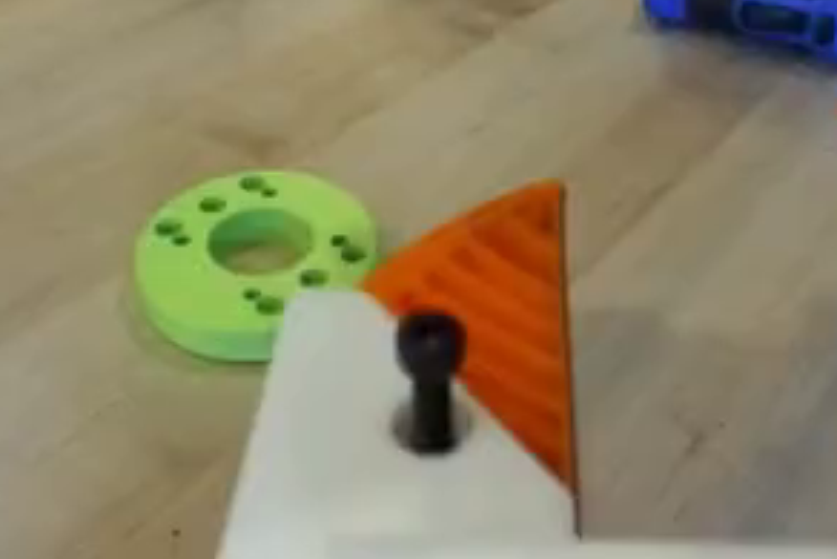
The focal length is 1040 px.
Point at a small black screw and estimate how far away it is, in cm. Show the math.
Location: (428, 336)
Edge pixels: (429, 313), (429, 454)
Apparent size = 454 - 313 = 141 px
Actual size: about 1.8 cm
Distance from the camera = focal length * actual size / apparent size = 1040 * 1.8 / 141 = 13.3 cm
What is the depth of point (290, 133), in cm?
47.2
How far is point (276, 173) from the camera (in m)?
0.448
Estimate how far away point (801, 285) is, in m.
0.427
